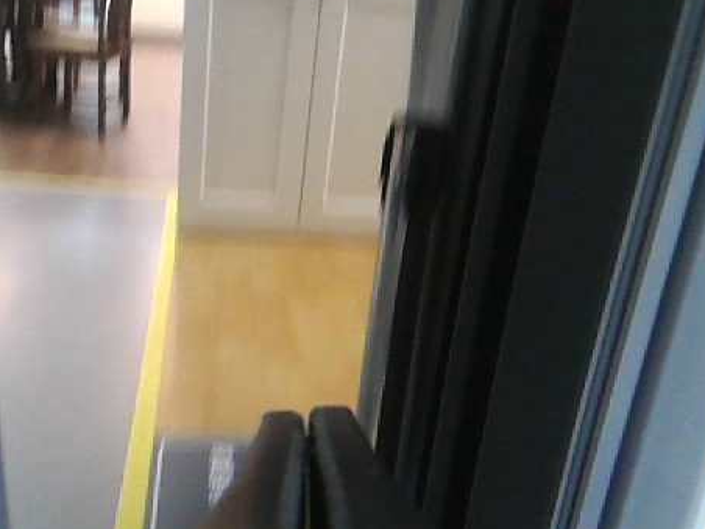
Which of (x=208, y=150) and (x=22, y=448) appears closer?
(x=22, y=448)

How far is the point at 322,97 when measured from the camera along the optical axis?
117.45 inches

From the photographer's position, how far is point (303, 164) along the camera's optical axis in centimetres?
305.2

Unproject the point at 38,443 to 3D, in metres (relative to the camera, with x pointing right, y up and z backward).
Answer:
(-0.704, -0.402, -1.699)

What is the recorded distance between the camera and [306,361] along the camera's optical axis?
7.200ft

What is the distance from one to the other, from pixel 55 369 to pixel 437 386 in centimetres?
184.0

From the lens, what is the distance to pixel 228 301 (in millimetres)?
2510

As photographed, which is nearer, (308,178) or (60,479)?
(60,479)

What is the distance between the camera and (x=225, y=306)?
2470 millimetres

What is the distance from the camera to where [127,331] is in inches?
87.78

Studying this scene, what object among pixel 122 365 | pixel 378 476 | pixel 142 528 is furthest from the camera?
pixel 122 365

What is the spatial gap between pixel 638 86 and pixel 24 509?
154.6 centimetres

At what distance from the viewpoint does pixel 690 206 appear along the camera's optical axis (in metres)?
0.275

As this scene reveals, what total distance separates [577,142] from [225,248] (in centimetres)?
272.7

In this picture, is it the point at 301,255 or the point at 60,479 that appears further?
the point at 301,255

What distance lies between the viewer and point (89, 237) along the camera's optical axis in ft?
9.459

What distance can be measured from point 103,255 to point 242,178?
62.4 cm

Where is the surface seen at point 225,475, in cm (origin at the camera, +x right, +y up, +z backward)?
(-27.8, -46.1, -167.6)

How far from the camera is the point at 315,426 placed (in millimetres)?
115

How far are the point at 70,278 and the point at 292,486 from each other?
8.573 feet

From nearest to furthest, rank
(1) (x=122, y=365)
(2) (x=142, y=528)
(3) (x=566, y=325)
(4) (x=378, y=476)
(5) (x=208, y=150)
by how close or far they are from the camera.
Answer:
(4) (x=378, y=476), (3) (x=566, y=325), (2) (x=142, y=528), (1) (x=122, y=365), (5) (x=208, y=150)

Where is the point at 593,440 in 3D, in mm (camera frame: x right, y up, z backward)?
(91, -67, -301)

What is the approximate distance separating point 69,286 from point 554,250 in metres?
2.391
